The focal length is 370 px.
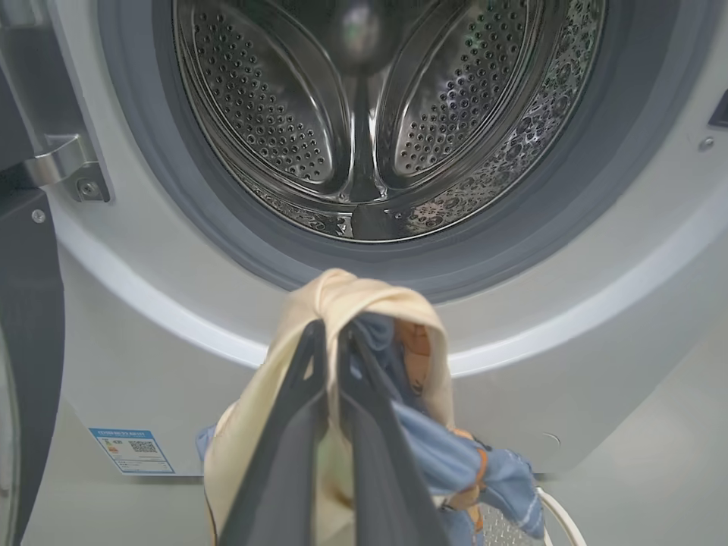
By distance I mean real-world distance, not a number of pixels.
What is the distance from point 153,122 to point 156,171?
2.7 centimetres

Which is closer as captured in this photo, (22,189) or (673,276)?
(22,189)

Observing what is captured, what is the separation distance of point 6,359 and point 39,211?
0.070 meters

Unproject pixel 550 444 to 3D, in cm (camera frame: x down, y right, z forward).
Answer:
(17.8, 19.3, 41.1)

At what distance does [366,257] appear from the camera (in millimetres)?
301

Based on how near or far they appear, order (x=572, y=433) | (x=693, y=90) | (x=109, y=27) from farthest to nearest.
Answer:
(x=572, y=433) > (x=693, y=90) > (x=109, y=27)

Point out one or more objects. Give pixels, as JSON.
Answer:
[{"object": "steel drum", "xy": [362, 114]}, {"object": "clothes", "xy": [333, 293]}]

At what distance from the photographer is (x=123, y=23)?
0.151 meters

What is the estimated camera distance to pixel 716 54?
204 millimetres

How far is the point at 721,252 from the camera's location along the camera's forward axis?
10.37 inches

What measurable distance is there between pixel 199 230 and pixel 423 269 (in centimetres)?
17.1

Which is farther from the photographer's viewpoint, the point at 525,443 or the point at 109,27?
the point at 525,443

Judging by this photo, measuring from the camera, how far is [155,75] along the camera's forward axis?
0.168m

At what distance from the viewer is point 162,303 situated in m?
0.257

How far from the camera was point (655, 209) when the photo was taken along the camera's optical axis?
265mm

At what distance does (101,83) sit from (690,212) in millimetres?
361

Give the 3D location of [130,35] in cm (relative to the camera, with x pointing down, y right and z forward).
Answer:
(-10.9, -10.6, 15.4)

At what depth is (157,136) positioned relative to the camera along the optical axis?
18.5cm
